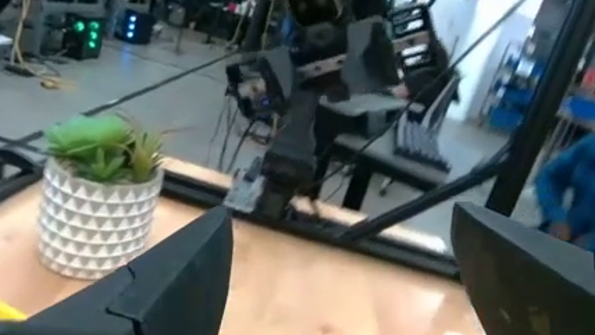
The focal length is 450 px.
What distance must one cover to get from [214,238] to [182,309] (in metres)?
0.02

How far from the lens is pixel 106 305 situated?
62mm

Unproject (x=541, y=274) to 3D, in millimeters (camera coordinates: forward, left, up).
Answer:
(74, -39, -17)

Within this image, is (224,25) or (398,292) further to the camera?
(224,25)

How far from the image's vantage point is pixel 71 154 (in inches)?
19.91

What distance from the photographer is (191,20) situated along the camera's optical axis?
5.12 meters

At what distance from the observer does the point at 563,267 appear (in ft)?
0.23

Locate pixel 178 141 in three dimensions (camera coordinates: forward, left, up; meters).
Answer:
(3.249, 0.861, 0.195)

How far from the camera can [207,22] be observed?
513.8 cm

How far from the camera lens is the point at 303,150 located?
731 mm

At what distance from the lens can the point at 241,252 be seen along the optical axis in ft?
2.29

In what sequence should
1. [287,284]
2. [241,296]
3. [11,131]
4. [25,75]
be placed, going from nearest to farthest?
1. [241,296]
2. [287,284]
3. [11,131]
4. [25,75]

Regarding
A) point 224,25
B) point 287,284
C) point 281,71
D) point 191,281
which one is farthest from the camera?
point 224,25

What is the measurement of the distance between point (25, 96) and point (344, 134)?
3.14 m

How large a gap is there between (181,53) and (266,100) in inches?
202.19

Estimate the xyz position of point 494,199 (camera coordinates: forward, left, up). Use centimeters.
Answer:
(77.7, -33.8, -5.4)

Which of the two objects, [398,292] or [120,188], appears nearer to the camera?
[120,188]

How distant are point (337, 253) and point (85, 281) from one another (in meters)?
0.40

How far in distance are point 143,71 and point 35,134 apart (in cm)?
233.8

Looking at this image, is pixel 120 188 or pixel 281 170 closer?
pixel 120 188

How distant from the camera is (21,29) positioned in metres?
4.25

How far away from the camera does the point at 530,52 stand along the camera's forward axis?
156.77 inches
